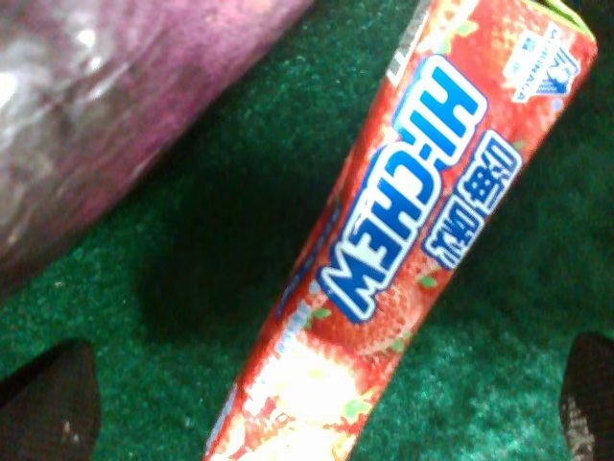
Find the distance between the spot at pixel (493, 400) and the camera. In centimeters, please. Answer: 15.1
How far does the camera sit from the spot at pixel (324, 293), in centimeters? Answer: 11.6
How far does the camera sit from the spot at pixel (477, 291), in centimeters? Answer: 13.8
Quick one: depth of the spot at pixel (273, 133), in centimeters? Answer: 12.4
